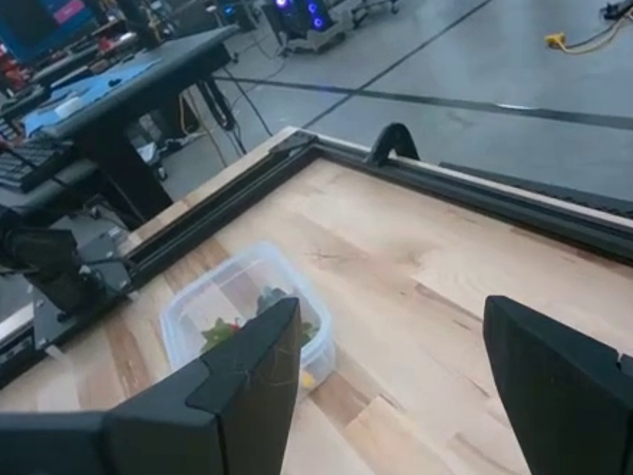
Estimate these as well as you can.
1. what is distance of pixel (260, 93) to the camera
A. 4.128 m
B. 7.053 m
A. 4.128 m
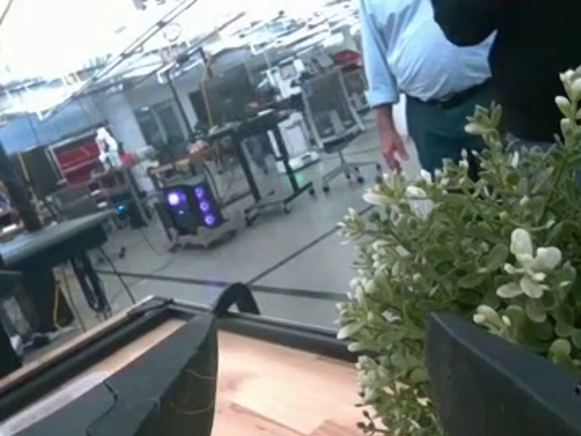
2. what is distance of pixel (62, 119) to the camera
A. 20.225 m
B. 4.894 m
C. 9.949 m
B. 4.894 m
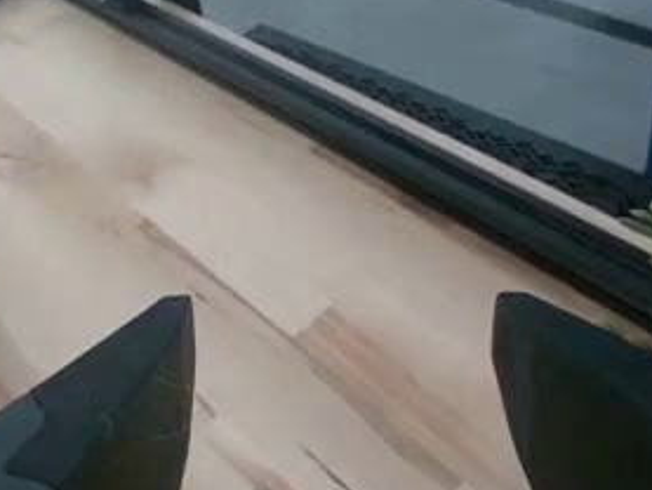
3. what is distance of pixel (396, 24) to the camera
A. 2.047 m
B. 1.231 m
A. 2.047 m
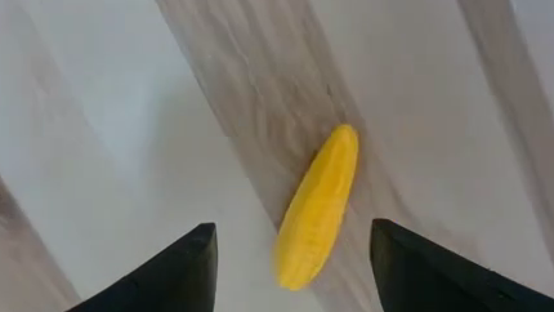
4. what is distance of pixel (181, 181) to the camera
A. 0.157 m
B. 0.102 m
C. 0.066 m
A. 0.157 m
